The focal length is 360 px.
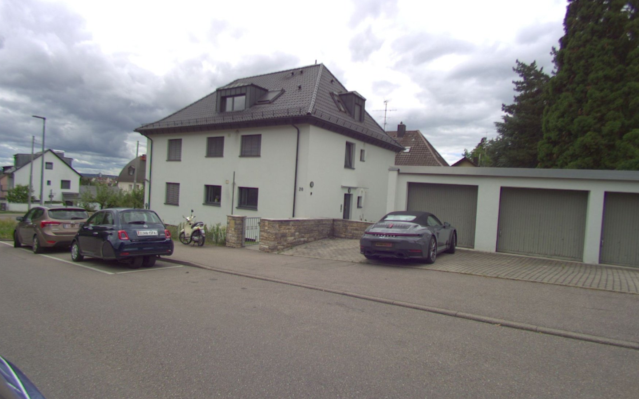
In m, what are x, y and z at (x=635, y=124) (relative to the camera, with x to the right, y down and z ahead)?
(20.72, -4.81, 24.78)

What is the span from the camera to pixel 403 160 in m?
33.9

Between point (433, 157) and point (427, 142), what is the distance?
538 centimetres

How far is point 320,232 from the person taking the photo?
14.0 metres

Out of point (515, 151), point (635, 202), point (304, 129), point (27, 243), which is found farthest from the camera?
point (515, 151)

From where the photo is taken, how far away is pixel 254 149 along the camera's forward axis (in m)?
19.3

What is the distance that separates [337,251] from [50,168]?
195ft

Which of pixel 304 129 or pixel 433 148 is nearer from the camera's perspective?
pixel 304 129

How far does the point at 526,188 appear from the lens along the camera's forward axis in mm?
12084

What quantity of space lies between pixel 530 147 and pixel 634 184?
2824cm

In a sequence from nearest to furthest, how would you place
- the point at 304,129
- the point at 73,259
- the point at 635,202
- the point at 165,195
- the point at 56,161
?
the point at 73,259
the point at 635,202
the point at 304,129
the point at 165,195
the point at 56,161

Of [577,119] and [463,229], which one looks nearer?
[463,229]

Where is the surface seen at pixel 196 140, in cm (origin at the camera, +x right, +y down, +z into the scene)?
(-748, -347, 2175)

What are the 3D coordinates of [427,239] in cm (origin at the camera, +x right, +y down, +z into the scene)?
(264, 96, 909)

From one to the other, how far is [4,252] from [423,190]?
14.7 meters

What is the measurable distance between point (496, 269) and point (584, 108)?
23611 millimetres

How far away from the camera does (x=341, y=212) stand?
2012 centimetres

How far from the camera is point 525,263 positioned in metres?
10.4

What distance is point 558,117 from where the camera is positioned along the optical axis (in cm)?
2765

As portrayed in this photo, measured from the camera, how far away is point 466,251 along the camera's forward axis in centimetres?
1235

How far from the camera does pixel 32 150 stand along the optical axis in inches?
1664

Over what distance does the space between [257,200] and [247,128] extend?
12.3 ft

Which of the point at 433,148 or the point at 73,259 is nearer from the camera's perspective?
the point at 73,259
